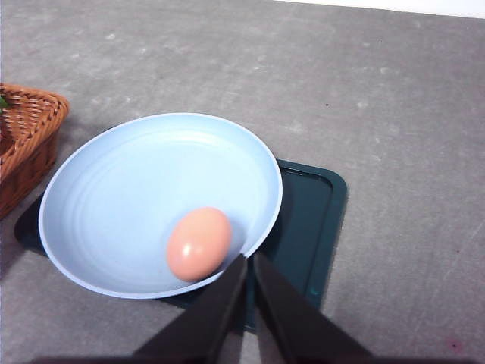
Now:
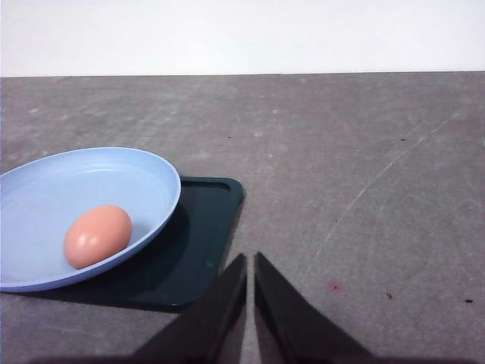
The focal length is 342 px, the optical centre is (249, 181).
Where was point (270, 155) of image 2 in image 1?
[377, 139]
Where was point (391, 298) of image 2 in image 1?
out of view
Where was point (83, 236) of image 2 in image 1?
[189, 247]
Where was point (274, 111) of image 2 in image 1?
[382, 70]
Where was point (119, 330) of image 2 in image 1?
hidden
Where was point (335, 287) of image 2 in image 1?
[454, 346]
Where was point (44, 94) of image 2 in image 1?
[119, 13]
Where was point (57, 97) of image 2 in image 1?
[133, 19]
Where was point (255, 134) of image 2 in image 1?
[359, 104]
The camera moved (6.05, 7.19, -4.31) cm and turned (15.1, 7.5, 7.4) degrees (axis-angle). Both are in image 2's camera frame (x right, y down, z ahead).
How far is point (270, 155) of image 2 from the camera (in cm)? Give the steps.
Same point in image 1: (377, 139)
Lens distortion: small
With the camera's turn undone = (377, 139) rotated by (-15.1, -7.5, -7.4) degrees = (327, 217)
Disparity in y = 217 - 155 = 62 px
Pixels from centre = 217 - 181 = 36 px
Depth = (focal length * move down - pixels from centre * move ahead) / disparity = (342 * 7.19 - 36 * (-4.31)) / 62 = (2458.98 - (-155.16)) / 62 = 2614.14 / 62 = 42.2 cm
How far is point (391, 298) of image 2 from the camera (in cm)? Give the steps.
Same point in image 1: out of view, so can't triangulate
Depth ~ 24.4 cm
